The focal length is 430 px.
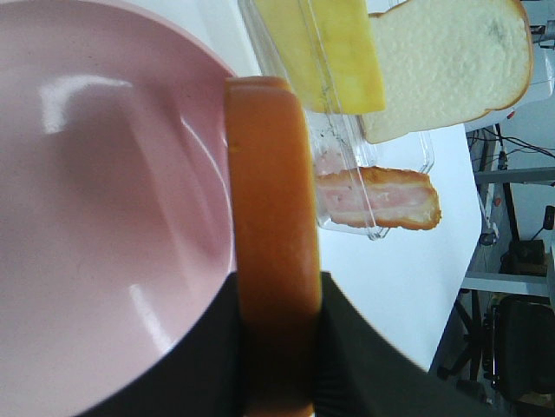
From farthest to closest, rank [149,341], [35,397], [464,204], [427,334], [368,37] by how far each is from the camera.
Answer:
[464,204] > [427,334] > [368,37] > [149,341] > [35,397]

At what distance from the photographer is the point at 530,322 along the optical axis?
218.1cm

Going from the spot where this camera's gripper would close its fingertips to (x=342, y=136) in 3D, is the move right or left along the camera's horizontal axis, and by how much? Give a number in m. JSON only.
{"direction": "right", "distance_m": 0.042}

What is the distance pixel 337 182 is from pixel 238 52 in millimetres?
107

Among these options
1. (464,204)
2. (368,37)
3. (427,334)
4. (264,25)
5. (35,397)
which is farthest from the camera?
(464,204)

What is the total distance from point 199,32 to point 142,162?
90 mm

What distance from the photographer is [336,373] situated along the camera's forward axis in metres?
0.08

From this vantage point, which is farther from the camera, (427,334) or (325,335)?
(427,334)

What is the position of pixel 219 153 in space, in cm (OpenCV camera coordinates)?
(-3.1, -2.0, 23.7)

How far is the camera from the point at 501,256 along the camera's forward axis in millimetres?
3149

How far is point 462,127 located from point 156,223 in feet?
1.79

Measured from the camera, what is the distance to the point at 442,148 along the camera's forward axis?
1.831 ft

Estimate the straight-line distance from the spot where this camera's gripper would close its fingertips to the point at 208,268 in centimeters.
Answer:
12.1

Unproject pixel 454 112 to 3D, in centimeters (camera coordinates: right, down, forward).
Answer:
(13.9, -6.0, 33.6)

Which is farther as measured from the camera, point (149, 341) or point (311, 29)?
point (311, 29)

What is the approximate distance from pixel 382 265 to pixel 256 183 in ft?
1.15

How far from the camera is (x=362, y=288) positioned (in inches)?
14.95

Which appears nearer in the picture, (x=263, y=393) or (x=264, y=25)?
(x=263, y=393)

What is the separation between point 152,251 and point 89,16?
10.6cm

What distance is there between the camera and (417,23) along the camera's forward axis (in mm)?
319

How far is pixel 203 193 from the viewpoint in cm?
23.4

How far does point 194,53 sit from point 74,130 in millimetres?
64

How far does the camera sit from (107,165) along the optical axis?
19.2cm

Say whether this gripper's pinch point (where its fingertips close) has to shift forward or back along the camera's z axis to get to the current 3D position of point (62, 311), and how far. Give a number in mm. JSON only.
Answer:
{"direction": "forward", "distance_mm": 54}

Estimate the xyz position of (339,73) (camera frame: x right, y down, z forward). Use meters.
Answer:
(0.037, -0.068, 0.251)

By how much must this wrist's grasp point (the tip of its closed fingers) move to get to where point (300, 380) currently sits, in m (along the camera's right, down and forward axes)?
(0.005, 0.008, -0.030)

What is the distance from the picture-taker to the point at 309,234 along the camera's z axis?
0.285ft
